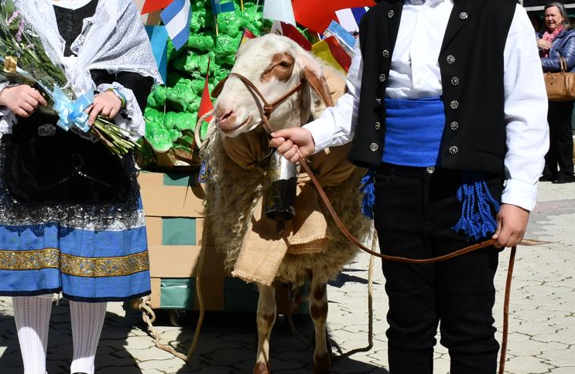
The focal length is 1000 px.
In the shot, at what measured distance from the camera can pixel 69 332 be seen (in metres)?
5.66

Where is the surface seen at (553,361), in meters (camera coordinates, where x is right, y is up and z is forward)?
(1.34, -0.88, 5.13)

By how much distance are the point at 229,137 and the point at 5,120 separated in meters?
0.93

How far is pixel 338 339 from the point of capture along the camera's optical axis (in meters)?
5.61

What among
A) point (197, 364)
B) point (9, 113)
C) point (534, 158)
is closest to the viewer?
point (534, 158)

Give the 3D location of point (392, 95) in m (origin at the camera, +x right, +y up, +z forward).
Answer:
(0.36, 0.32, 3.49)

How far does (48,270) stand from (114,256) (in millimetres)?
287

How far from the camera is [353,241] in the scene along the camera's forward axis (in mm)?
3921

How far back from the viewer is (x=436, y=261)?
11.3ft

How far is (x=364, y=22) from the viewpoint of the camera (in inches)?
141

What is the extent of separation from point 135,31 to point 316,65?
0.81 meters

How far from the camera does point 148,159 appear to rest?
17.4ft

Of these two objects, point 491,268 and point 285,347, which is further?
point 285,347

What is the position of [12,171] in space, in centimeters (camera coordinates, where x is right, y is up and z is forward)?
(-117, 7, 422)

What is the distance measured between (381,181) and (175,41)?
190 cm

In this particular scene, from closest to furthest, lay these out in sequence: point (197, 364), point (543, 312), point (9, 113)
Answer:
point (9, 113)
point (197, 364)
point (543, 312)

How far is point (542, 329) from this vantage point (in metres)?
5.77

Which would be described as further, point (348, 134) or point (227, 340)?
point (227, 340)

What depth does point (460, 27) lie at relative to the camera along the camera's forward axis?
3316 mm

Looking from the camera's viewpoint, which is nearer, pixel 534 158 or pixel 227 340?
pixel 534 158

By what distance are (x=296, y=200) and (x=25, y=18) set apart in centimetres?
133

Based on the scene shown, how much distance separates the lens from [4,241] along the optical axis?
4.26m

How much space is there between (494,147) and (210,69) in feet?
7.15
